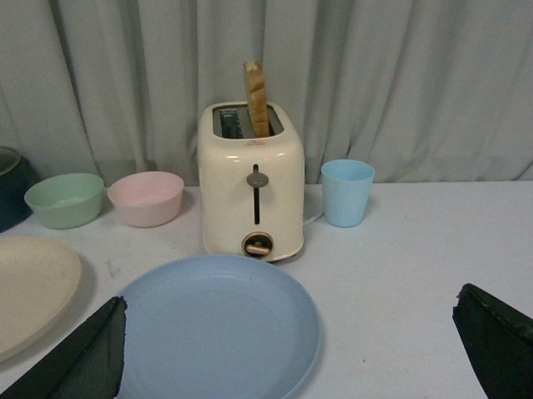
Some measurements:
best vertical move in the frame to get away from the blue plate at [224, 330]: up
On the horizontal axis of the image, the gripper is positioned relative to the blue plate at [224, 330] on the right.
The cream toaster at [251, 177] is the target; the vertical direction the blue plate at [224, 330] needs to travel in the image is up.
